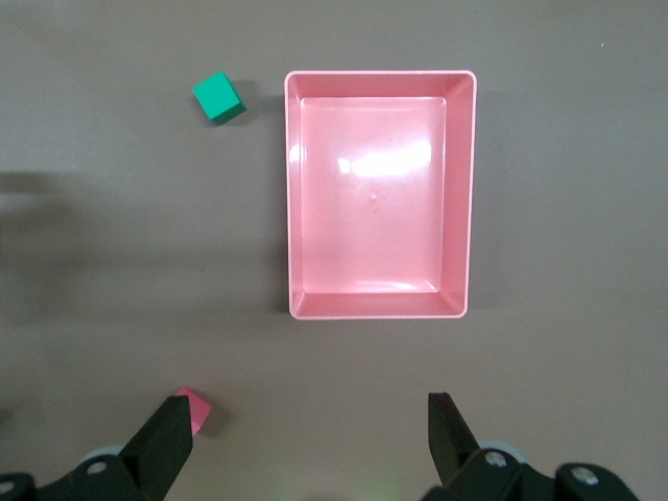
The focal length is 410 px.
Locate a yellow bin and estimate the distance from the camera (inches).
no yellow bin in this image
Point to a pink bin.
(467,188)
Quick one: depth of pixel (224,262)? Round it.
25 in
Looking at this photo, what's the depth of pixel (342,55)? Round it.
23 in
